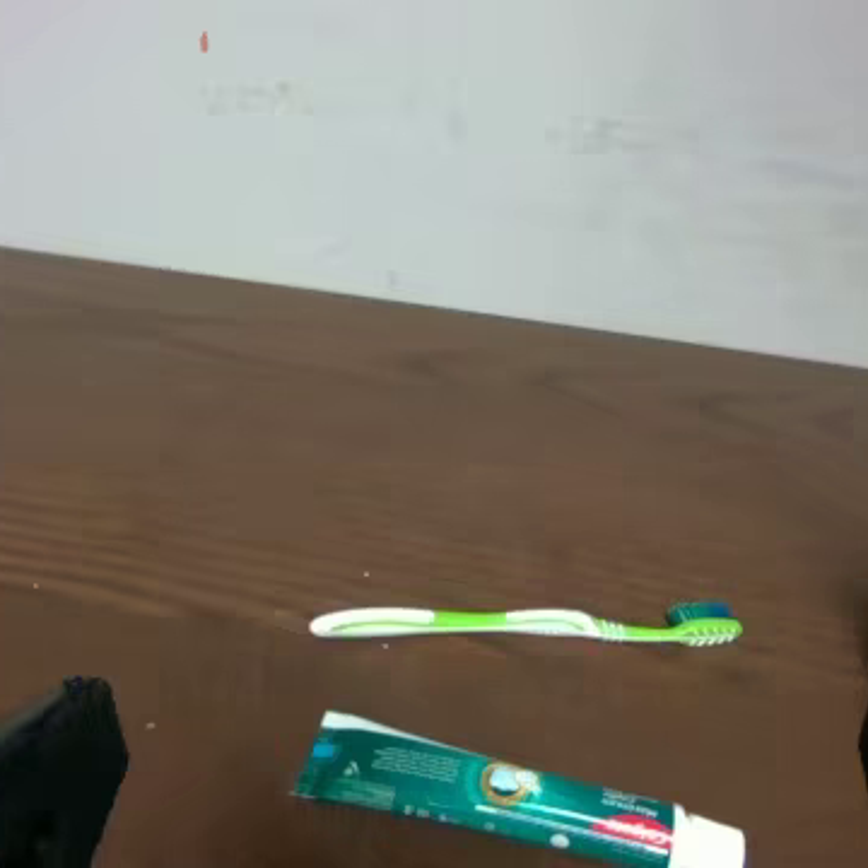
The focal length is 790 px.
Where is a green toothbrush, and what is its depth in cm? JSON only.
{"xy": [700, 625], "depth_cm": 34.8}
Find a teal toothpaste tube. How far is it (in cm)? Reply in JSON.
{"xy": [384, 770], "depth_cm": 26.0}
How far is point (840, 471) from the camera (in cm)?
48.7
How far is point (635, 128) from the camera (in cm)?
53.5
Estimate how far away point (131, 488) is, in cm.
38.1
